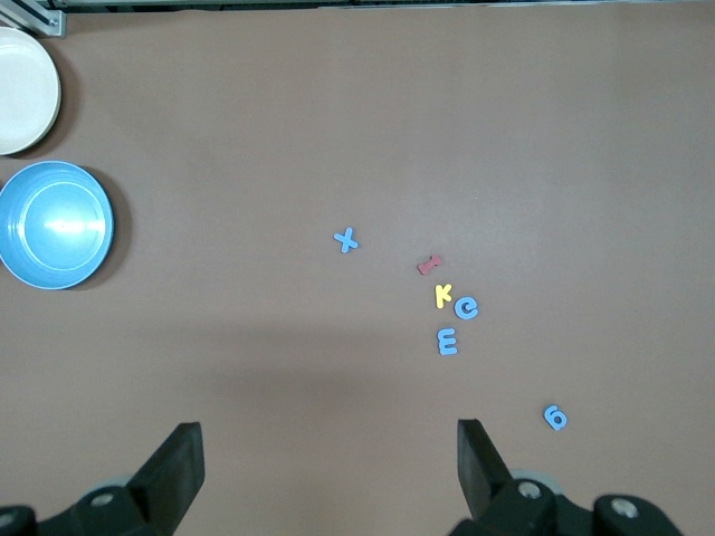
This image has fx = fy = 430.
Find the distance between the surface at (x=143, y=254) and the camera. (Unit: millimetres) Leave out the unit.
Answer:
665
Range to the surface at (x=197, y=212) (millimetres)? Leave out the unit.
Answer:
656
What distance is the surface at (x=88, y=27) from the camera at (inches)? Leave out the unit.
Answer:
26.4
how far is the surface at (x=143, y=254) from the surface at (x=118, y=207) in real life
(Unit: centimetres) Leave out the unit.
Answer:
8.4
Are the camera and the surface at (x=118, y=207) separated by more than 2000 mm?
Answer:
No.
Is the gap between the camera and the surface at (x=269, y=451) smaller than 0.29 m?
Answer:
No.
